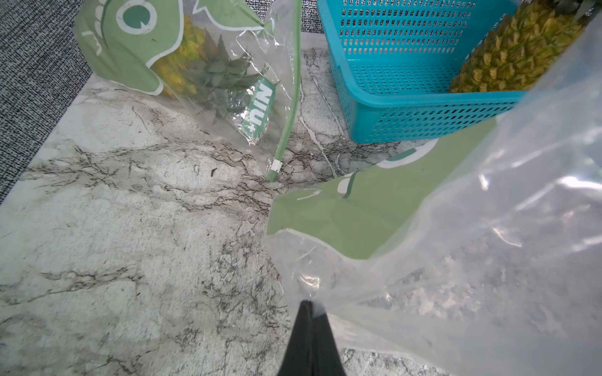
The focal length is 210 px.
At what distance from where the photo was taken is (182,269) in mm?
225

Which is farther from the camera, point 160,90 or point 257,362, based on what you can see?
point 160,90

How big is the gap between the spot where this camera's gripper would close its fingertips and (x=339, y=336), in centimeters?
13.6

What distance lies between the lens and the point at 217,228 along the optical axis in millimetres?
247

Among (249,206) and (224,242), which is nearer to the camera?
(224,242)

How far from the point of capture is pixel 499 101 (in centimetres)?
23.8

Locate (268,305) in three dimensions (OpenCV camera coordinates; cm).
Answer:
(-4.1, 11.1, 21.8)

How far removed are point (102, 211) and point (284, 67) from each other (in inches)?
10.48

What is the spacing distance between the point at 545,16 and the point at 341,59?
0.23 meters

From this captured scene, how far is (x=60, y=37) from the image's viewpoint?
34.9 cm

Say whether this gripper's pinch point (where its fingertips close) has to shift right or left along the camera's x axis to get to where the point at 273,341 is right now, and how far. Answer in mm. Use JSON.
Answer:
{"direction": "left", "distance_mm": 33}

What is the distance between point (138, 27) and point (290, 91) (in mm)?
177

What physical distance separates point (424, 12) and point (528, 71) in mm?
211

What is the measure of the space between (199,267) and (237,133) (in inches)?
5.88

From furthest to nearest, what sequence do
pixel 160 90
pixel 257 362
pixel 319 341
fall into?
pixel 160 90
pixel 257 362
pixel 319 341

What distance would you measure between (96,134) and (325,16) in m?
0.35

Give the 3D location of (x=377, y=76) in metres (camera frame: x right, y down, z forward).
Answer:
(0.133, -0.205, 0.399)

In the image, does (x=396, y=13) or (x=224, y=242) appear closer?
(x=224, y=242)

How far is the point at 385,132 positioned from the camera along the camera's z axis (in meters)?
0.29

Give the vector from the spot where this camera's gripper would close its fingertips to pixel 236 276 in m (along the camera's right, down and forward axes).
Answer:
(-0.077, 0.036, 0.131)

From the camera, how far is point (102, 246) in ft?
0.75

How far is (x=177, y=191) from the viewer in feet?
0.86

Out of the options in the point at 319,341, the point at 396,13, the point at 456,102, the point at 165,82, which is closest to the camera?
the point at 319,341

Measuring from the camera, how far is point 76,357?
187mm

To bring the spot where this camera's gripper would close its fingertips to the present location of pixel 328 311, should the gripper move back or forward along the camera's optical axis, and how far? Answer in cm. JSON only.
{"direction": "forward", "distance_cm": 10.7}

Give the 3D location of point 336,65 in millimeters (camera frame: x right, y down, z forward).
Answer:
(33, -135, 240)

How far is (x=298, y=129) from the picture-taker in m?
0.33
